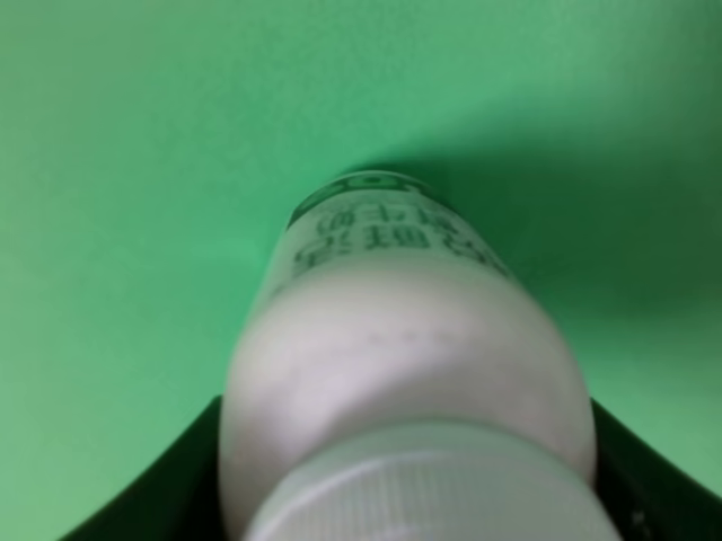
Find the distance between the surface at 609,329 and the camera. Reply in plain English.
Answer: Somewhere near 22.1 centimeters.
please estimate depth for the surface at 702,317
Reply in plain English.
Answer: Approximately 21.9 centimeters.
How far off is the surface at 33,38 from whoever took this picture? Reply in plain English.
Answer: That's 19.3 centimeters.
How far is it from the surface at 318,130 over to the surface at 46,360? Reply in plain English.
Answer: That's roughly 11.6 centimeters.
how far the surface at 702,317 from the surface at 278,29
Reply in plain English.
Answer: They're about 15.7 centimeters apart.
